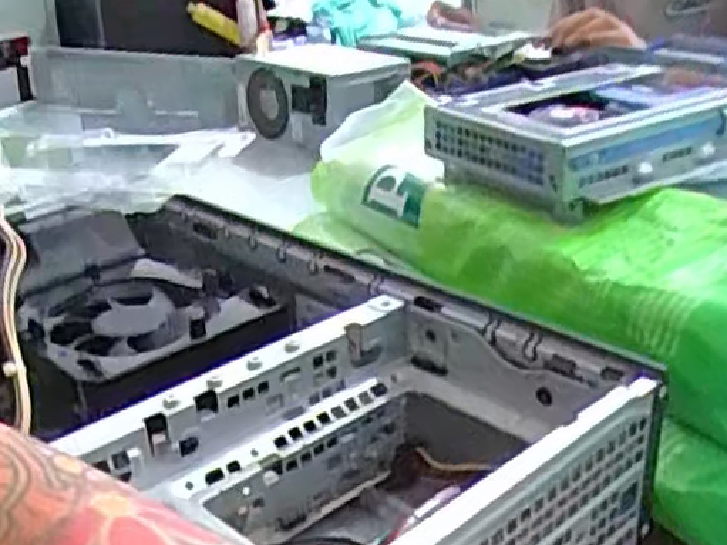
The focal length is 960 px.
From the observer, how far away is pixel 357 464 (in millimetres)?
423

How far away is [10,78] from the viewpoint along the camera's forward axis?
1583mm

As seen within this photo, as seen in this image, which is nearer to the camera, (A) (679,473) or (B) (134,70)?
(A) (679,473)

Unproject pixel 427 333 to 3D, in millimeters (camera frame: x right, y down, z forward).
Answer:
(29, 28, 439)

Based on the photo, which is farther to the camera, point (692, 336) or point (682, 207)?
point (682, 207)

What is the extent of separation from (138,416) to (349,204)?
315 millimetres

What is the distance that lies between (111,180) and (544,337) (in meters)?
0.31

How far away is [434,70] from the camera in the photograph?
1.10 meters

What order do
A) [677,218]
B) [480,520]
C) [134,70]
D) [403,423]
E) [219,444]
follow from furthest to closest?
[134,70], [677,218], [403,423], [219,444], [480,520]

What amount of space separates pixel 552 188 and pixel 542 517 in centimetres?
22.1

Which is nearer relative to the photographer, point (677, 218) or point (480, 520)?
point (480, 520)

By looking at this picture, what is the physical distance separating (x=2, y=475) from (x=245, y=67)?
1113mm

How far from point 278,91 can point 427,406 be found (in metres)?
0.69

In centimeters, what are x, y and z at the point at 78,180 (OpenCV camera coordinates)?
(-17.4, -5.7, 58.1)

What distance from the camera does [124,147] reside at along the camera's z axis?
0.59 meters

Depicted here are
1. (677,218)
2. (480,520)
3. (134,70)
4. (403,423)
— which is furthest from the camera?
(134,70)

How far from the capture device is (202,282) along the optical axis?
1.707 feet

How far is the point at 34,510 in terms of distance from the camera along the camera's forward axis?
0.716ft

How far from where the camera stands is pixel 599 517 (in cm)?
35.6

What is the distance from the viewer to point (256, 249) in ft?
1.72

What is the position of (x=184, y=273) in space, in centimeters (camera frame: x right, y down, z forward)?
(-10.1, 0.1, 53.4)

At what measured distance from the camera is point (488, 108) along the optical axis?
570 mm

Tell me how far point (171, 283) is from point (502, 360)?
0.662 feet
